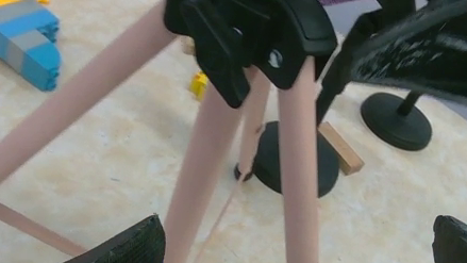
**From the camera's view, which side of the blue-and-yellow block toy car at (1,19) faces away from the wooden block at (349,160), left or right, so a sideways reach there won't hit the wooden block at (349,160)?**
Left.

**If a cloth is pulled across the picture starting from the left edge, which gets covered first: the wooden block at (349,160) or the blue-and-yellow block toy car?**
The blue-and-yellow block toy car.

**If a printer prints this photo starting from its top edge, which of the wooden block at (349,160) or the blue-and-yellow block toy car gets printed first?**
The blue-and-yellow block toy car.

